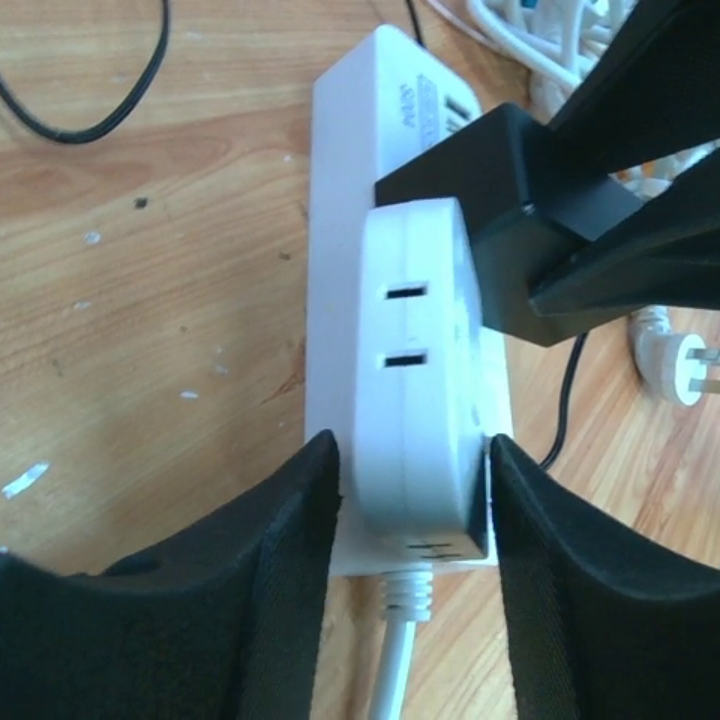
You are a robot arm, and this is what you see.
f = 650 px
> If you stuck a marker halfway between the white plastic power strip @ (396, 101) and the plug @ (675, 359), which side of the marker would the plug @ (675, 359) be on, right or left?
Right
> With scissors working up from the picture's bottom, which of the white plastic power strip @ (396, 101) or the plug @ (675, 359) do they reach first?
The plug
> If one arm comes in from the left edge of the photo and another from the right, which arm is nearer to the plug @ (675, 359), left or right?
Right
